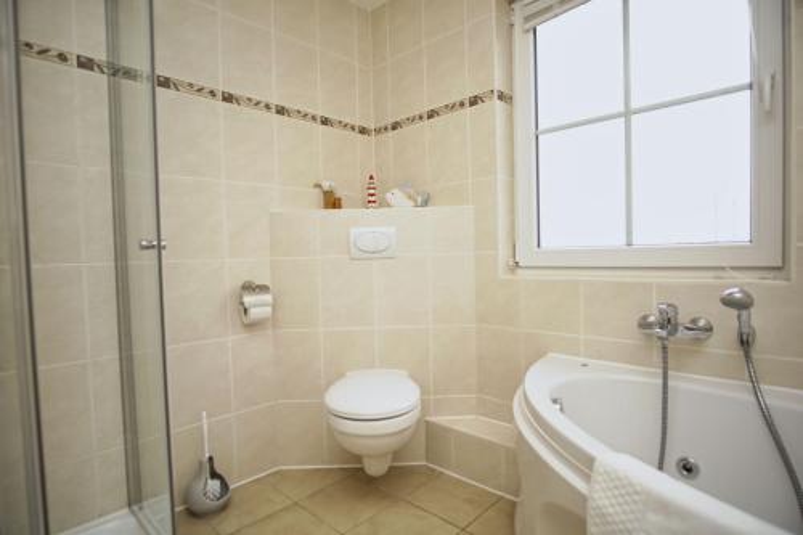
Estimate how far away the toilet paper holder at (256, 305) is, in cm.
175.6
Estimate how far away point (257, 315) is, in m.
1.748
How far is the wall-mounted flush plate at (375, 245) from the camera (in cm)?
187.5
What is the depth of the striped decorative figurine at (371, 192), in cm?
215.2
